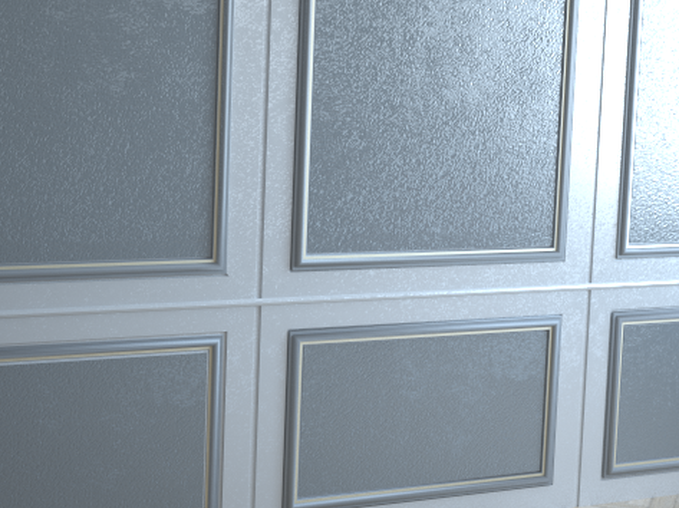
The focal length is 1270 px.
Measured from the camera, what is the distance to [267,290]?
10.9 ft

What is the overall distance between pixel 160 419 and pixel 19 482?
14.8 inches

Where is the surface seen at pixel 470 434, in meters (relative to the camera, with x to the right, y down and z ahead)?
(0.37, 0.51, 3.65)

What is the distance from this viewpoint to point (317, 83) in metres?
3.29

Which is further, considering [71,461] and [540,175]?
[540,175]

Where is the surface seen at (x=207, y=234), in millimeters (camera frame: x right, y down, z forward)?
(-336, -50, 3228)

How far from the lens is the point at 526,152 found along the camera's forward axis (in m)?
3.58

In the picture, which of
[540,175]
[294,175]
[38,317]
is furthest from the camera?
[540,175]

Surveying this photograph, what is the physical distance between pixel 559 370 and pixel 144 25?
158 centimetres

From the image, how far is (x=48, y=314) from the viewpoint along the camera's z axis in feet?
10.1

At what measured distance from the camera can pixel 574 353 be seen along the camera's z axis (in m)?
3.76

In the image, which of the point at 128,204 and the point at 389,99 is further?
the point at 389,99

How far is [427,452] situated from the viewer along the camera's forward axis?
11.8 feet

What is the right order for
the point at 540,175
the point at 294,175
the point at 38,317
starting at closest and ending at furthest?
the point at 38,317
the point at 294,175
the point at 540,175

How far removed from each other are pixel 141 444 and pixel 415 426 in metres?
0.78

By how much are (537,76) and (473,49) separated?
8.8 inches

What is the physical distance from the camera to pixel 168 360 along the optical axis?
3241 mm

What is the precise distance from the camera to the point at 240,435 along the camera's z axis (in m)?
3.36

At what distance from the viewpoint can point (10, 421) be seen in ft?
10.2

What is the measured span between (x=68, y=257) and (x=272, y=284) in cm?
55

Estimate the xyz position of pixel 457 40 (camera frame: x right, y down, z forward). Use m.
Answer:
(0.32, -0.58, 3.44)

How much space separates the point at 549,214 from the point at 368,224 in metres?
0.57

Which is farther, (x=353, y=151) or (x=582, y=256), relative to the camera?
(x=582, y=256)
